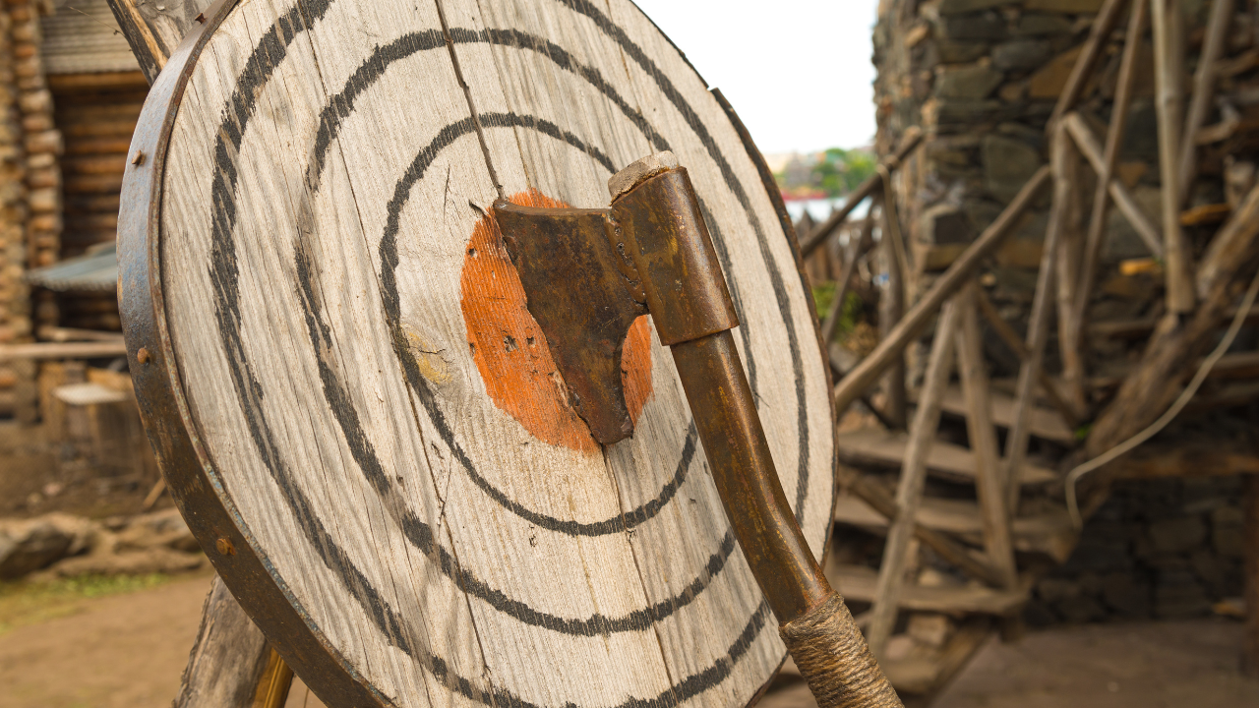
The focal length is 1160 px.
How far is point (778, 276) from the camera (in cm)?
77.8
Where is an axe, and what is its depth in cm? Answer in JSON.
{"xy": [711, 376], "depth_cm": 62.2}
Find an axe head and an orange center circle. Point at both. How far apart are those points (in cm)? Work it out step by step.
Axe head: pixel (576, 304), depth: about 65.4 cm
Orange center circle: pixel (527, 346), depth: about 66.6 cm
Difference in the image plane: about 3.7 cm
Depth difference = 66.6 - 65.4 = 1.2 cm
Distance = sqrt(difference in the image plane^2 + depth difference^2) = sqrt(3.7^2 + 1.2^2) = 3.9 cm
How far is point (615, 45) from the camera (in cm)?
73.7
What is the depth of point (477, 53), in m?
0.684
